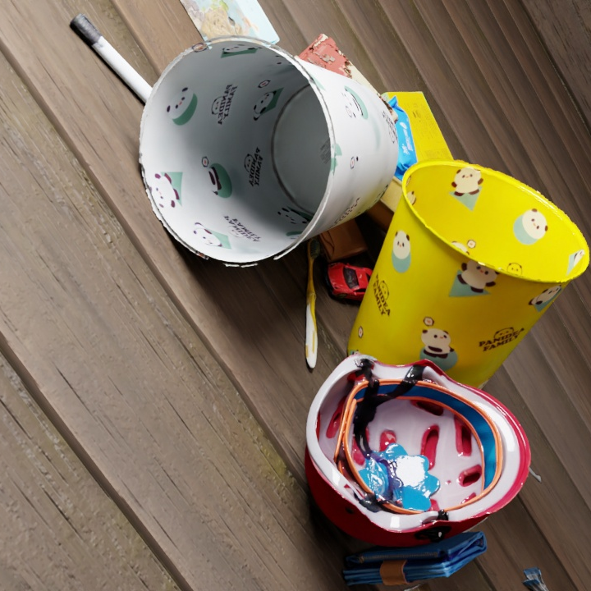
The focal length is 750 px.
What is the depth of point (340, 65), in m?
1.071
